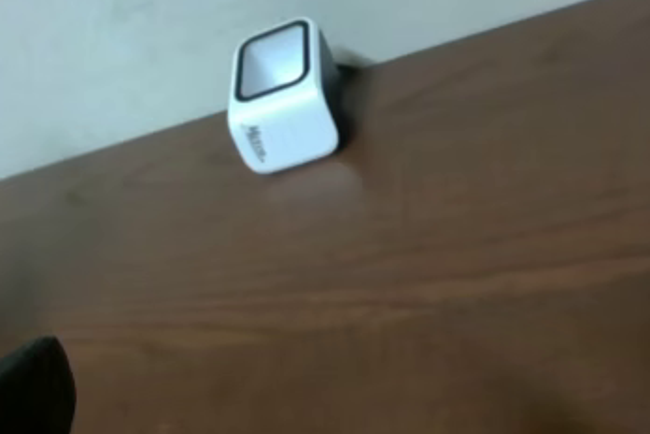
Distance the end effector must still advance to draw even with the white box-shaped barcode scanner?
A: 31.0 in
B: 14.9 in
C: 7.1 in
B
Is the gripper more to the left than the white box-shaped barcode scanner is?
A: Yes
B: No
B
